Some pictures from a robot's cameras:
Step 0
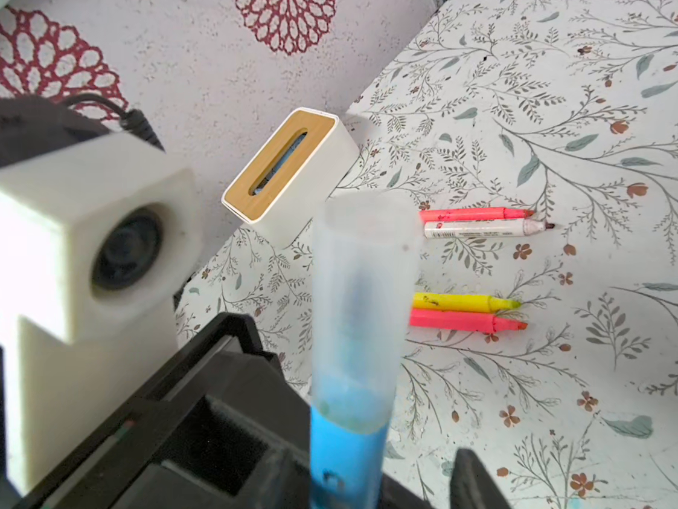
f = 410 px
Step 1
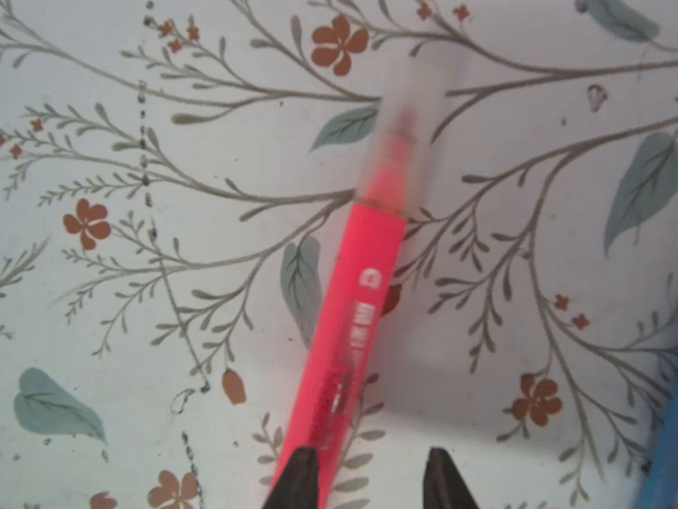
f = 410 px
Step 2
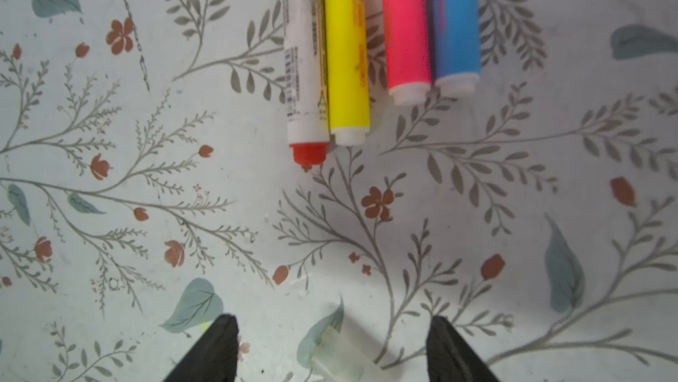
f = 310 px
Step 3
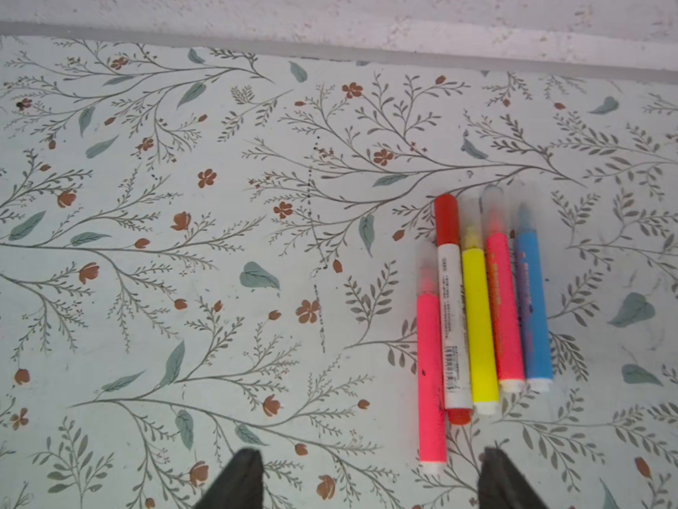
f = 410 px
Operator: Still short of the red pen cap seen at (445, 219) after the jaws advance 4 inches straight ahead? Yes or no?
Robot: yes
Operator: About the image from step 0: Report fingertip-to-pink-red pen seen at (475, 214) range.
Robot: Distance is 13.1 inches.
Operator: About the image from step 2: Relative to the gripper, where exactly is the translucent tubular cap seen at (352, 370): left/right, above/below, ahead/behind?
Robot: 0.4 inches right, 1.7 inches down and 0.5 inches forward in the hand's frame.
